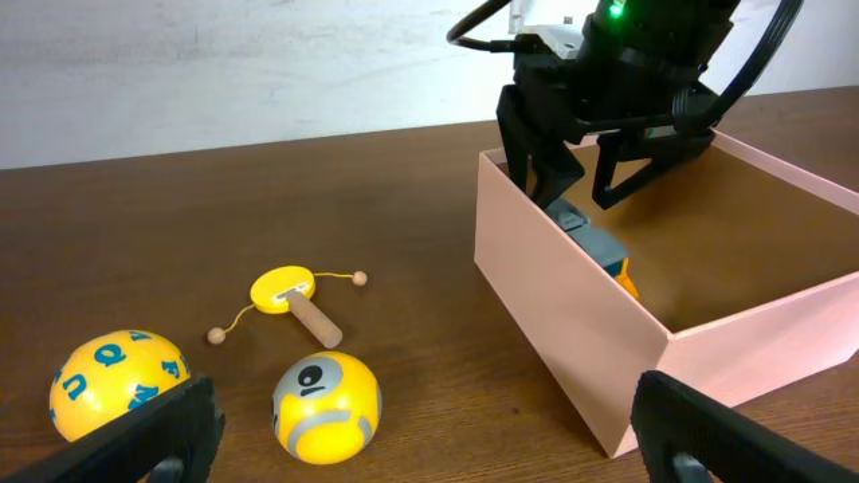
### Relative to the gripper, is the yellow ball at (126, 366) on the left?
Yes.

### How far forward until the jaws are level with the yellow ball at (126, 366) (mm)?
~101 mm.

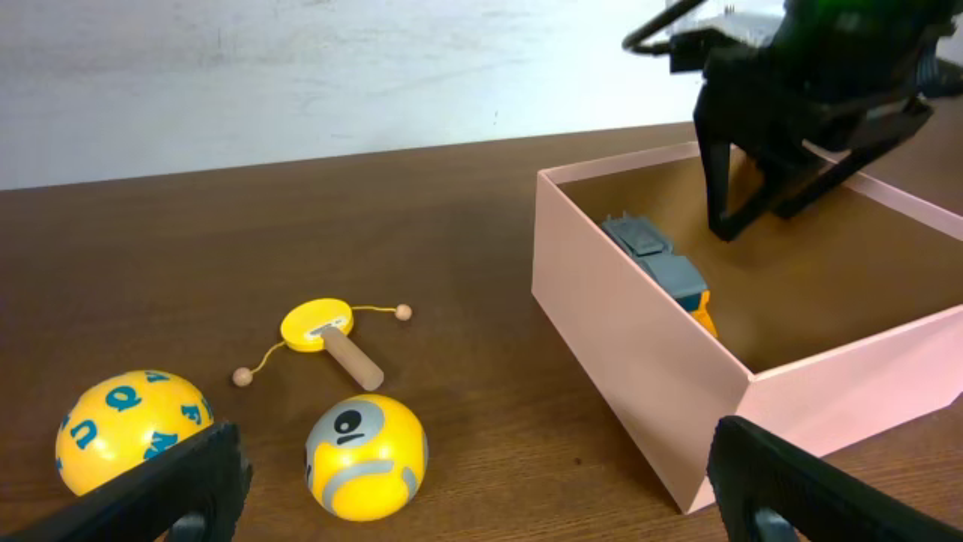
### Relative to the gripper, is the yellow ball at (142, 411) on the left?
Yes.

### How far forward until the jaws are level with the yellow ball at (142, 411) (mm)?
~101 mm.

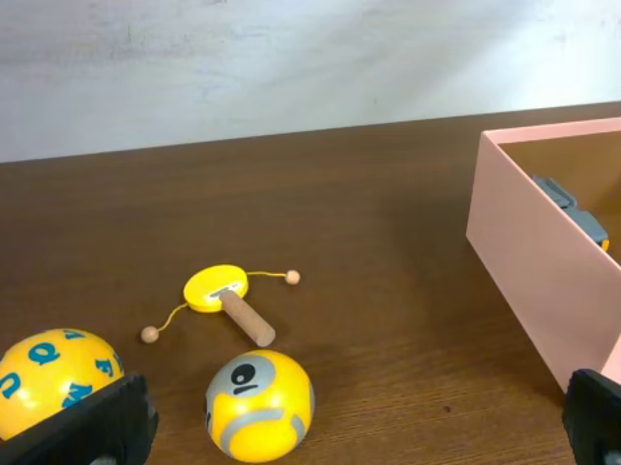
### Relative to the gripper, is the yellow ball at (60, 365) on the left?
Yes.

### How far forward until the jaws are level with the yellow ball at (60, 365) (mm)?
~101 mm.

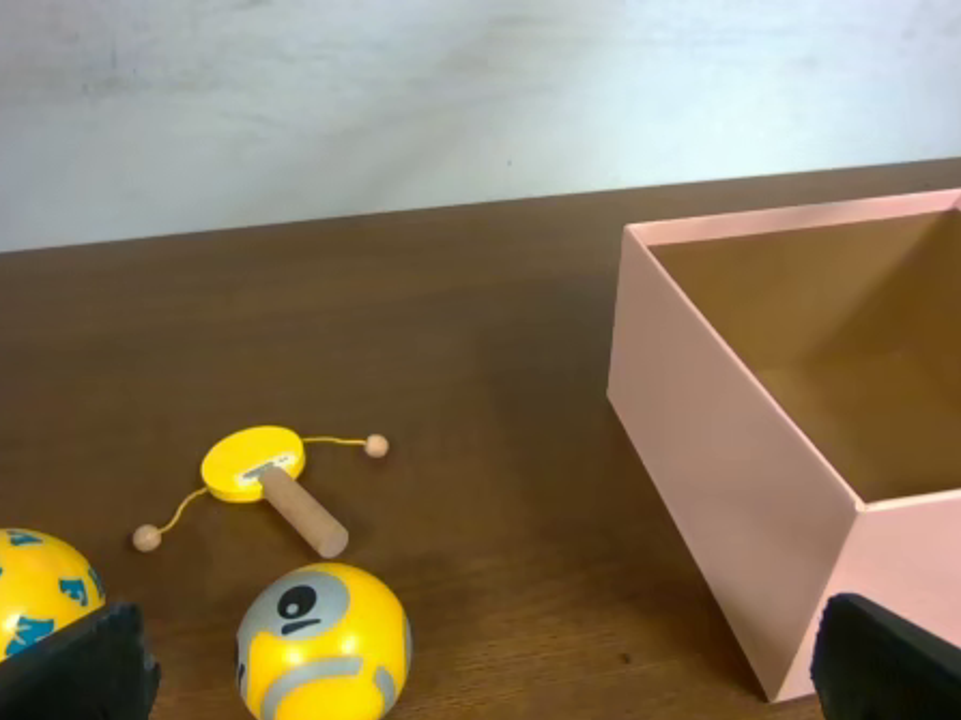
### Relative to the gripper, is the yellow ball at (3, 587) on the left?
Yes.

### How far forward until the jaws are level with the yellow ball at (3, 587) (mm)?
~101 mm.

